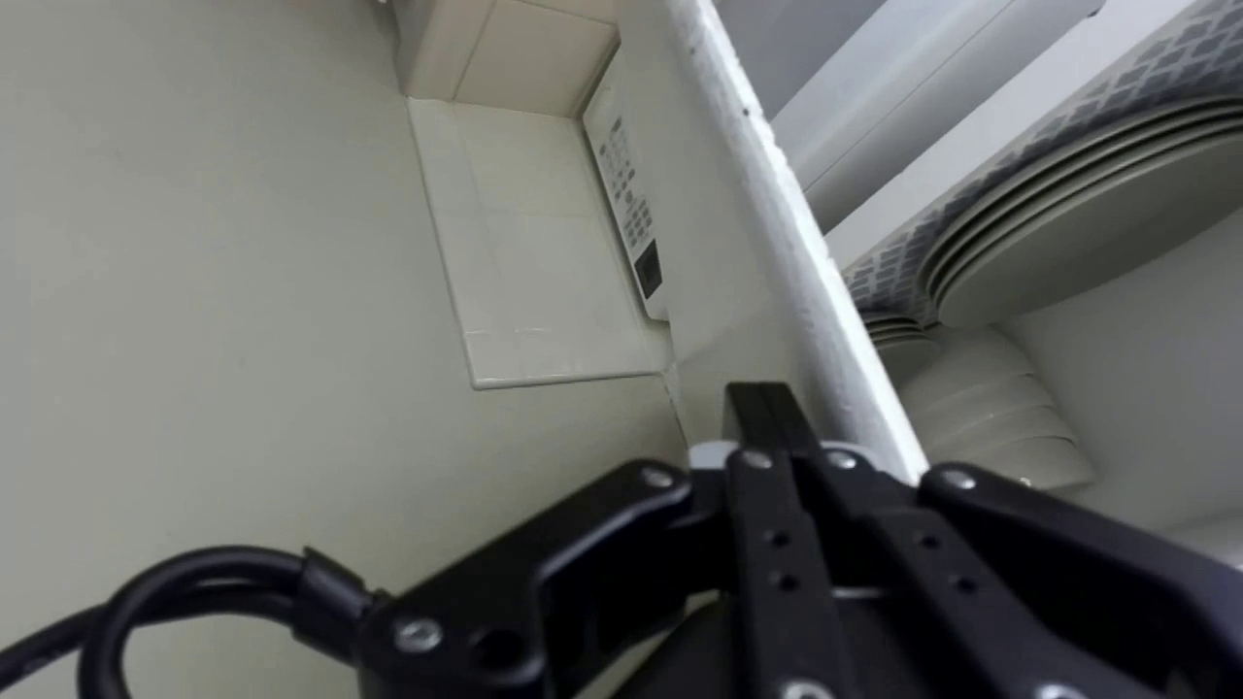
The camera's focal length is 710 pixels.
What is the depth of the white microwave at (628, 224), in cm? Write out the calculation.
Physical size ≈ 28.2 cm
Edges: (601, 81), (645, 311)
Size in the image = √((645 − 601)² + (311 − 81)²) = 234 px
Distance = focal length × physical size ÷ size in the image = 710 × 28.2 ÷ 234 = 85.6 cm
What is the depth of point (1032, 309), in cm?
64.6
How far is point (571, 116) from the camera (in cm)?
90.6
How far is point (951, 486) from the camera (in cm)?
11.8
